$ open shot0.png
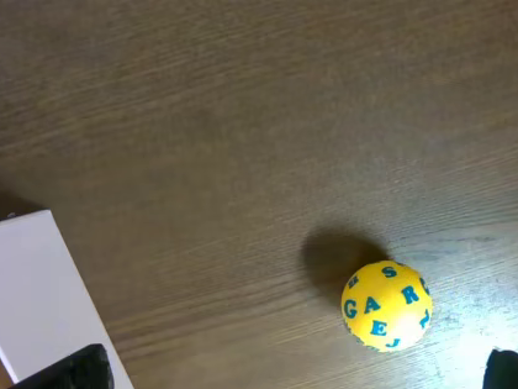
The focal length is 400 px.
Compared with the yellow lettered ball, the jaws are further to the left in the image.
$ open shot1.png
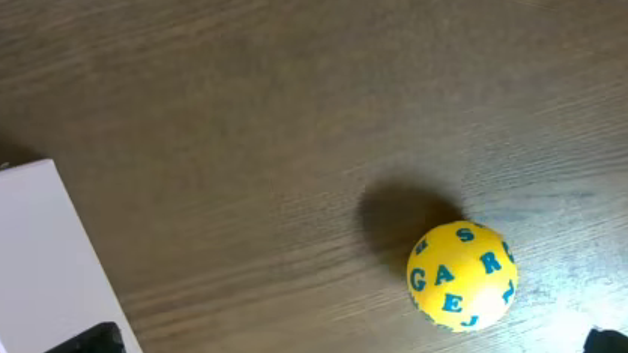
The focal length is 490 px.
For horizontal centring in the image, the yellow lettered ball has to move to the left.
